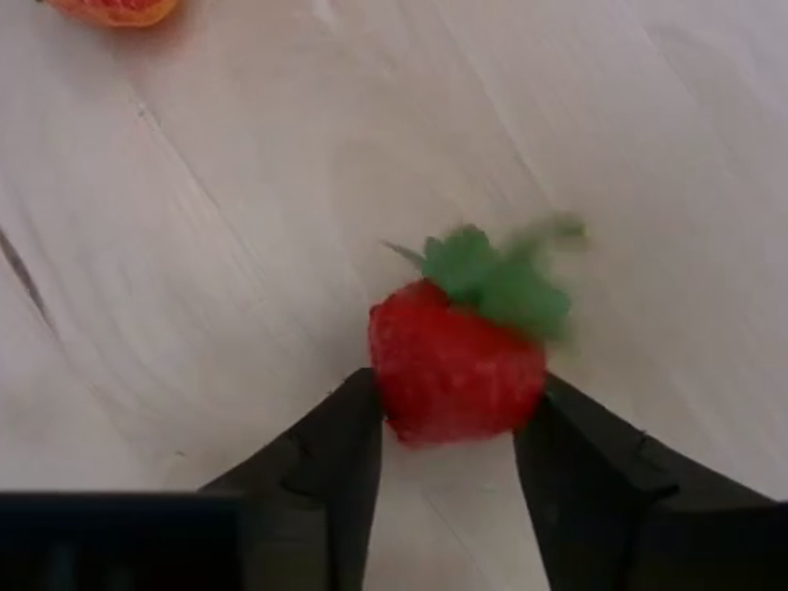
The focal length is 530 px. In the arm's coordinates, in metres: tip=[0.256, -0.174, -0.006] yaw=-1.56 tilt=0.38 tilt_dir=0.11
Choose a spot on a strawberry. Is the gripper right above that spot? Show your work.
Strawberry: pixel (458, 357)
Going straight down, the gripper lands at: (451, 394)
Gap right in the picture ≈ 0.000 m
Gap up in the picture ≈ 0.009 m
Picture right, in the arm's axes = (cos(yaw), sin(yaw)) = (cos(-1.56), sin(-1.56)) = (0.011, -1.000)
Picture up, in the arm's axes = (-sin(yaw), cos(yaw)) = (1.000, 0.011)
Move = gap right * picture right + gap up * picture up = 0.000 * (0.011, -1.000) + 0.009 * (1.000, 0.011) = (0.009, 0.000) m
Target = tip + move = (0.256, -0.174) + (0.009, 0.000) = (0.265, -0.174) m
Distance to move = sqrt(0.009^2 + 0.000^2) = 0.009 m
Lined up (within 0.02 m)? 0.009 < 0.02, so yes
